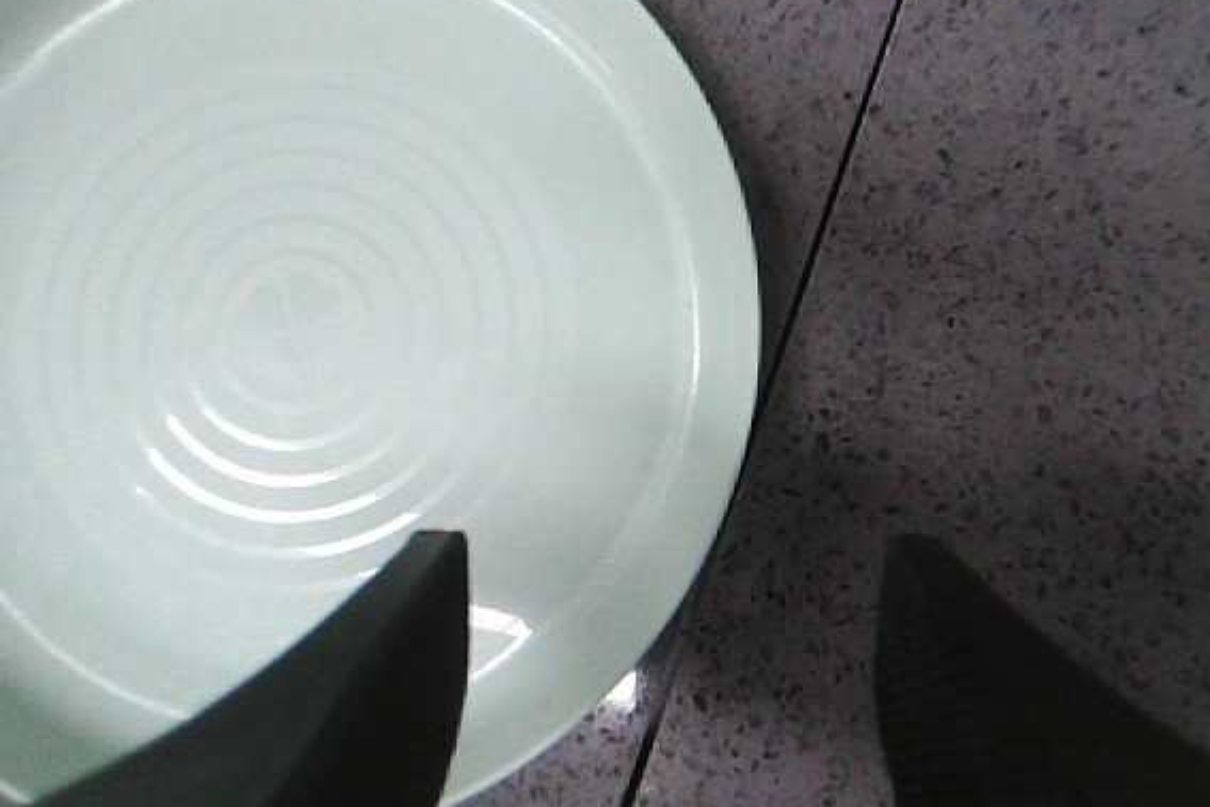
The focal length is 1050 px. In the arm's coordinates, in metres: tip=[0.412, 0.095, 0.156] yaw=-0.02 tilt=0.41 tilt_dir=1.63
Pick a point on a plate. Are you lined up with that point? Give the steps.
Plate: pixel (376, 250)
Going straight down, the gripper lands at: (685, 518)
Error right in the picture ≈ -0.064 m
Error up in the picture ≈ 0.052 m
Picture right, in the arm's axes = (cos(yaw), sin(yaw)) = (cos(-0.02), sin(-0.02)) = (1.000, -0.020)
Picture up, in the arm's axes = (-sin(yaw), cos(yaw)) = (0.020, 1.000)
Move = error right * picture right + error up * picture up = -0.064 * (1.000, -0.020) + 0.052 * (0.020, 1.000) = (-0.063, 0.053) m
Target = tip + move = (0.412, 0.095) + (-0.063, 0.053) = (0.349, 0.148) m
Distance to move = sqrt((-0.063)^2 + 0.053^2) = 0.082 m
Lined up (within 0.02 m)? 0.082 >= 0.02, so no
